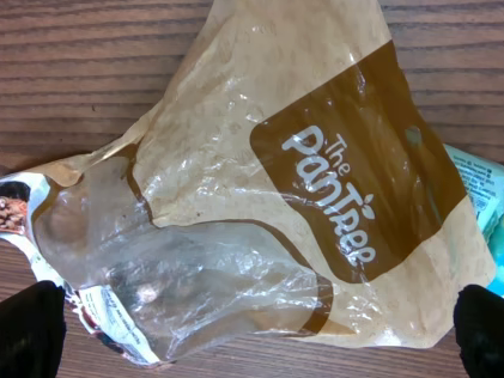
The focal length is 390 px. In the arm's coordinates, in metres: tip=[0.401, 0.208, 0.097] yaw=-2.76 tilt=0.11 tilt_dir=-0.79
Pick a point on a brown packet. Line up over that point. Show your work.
Brown packet: pixel (268, 215)
Spot straight below the gripper: (275, 217)
Offset right in the image ~ -0.002 m
Offset up in the image ~ 0.000 m
Image right, in the arm's axes = (cos(yaw), sin(yaw)) = (cos(-2.76), sin(-2.76)) = (-0.928, -0.372)
Image up, in the arm's axes = (-sin(yaw), cos(yaw)) = (0.372, -0.928)
Move = offset right * image right + offset up * image up = -0.002 * (-0.928, -0.372) + 0.000 * (0.372, -0.928) = (0.002, 0.001) m
Target = tip + move = (0.401, 0.208) + (0.002, 0.001) = (0.403, 0.209) m
Distance to move = sqrt(0.002**2 + 0.001**2) = 0.002 m
Lined up to begin with (within 0.02 m)? 0.002 < 0.02, so yes
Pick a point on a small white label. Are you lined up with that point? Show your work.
Small white label: pixel (103, 308)
Spot straight below the gripper: (275, 217)
Offset right in the image ~ -0.084 m
Offset up in the image ~ -0.064 m
Image right, in the arm's axes = (cos(yaw), sin(yaw)) = (cos(-2.76), sin(-2.76)) = (-0.928, -0.372)
Image up, in the arm's axes = (-sin(yaw), cos(yaw)) = (0.372, -0.928)
Move = offset right * image right + offset up * image up = -0.084 * (-0.928, -0.372) + (-0.064) * (0.372, -0.928) = (0.054, 0.091) m
Target = tip + move = (0.401, 0.208) + (0.054, 0.091) = (0.455, 0.299) m
Distance to move = sqrt(0.054**2 + 0.091**2) = 0.106 m
Lined up (within 0.02 m)? 0.106 >= 0.02, so no
